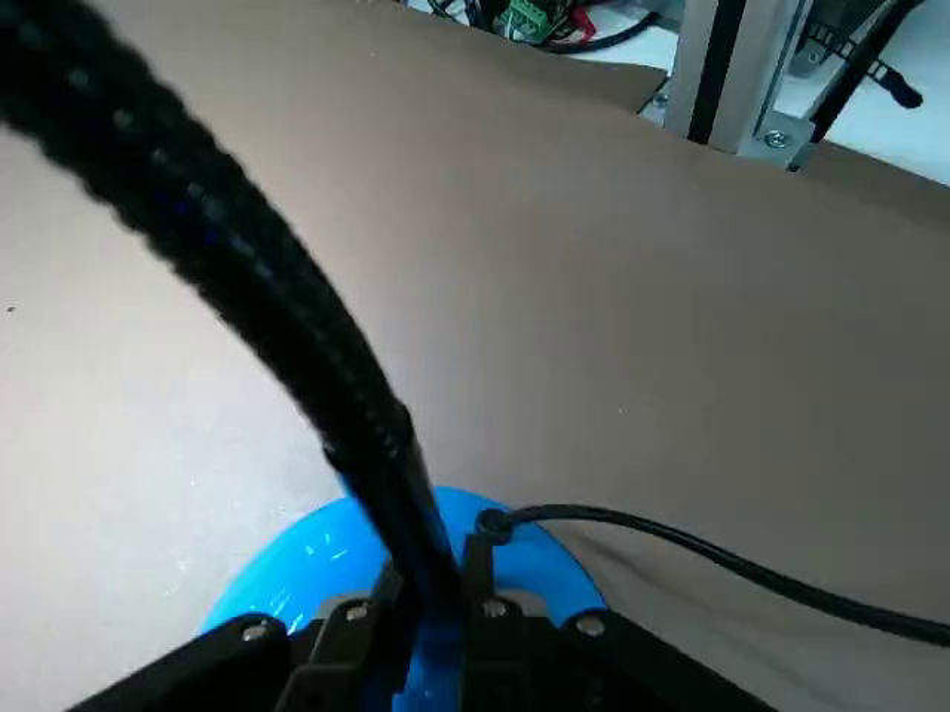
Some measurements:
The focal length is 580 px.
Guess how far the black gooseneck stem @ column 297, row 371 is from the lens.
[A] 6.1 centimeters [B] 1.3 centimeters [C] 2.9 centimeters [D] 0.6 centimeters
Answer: [A] 6.1 centimeters
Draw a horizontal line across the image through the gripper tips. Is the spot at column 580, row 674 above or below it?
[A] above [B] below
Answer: [B] below
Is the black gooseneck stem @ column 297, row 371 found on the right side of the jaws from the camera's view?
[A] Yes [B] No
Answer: [B] No
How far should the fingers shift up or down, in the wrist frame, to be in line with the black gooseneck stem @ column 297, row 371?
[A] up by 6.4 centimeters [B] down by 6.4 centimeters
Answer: [A] up by 6.4 centimeters
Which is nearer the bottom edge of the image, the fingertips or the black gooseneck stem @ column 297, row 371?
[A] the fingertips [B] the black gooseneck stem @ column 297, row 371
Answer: [A] the fingertips
